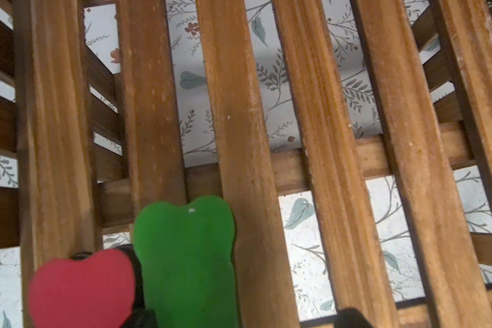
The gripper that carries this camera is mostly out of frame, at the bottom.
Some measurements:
1. What's the lateral misalignment of the green eraser located at (190, 304) relative to the jaws?
17 mm left
2. is the red eraser located at (83, 304) left of the jaws
Answer yes or no.
yes
